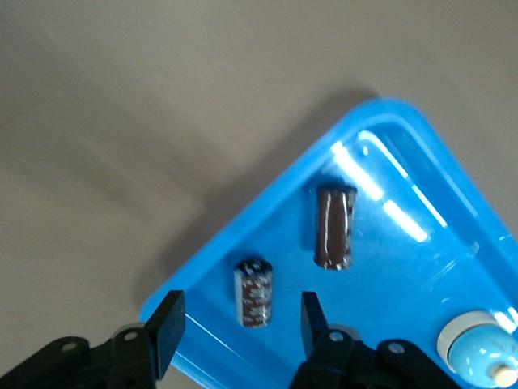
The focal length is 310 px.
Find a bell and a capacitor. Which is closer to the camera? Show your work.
Bell: pixel (478, 354), depth ≈ 26.5 cm
Capacitor: pixel (252, 292), depth ≈ 23.4 cm
Comparison: 23.4 < 26.5
Closer: capacitor
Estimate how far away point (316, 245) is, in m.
0.237
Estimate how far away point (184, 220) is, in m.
0.244
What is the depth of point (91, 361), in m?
0.106
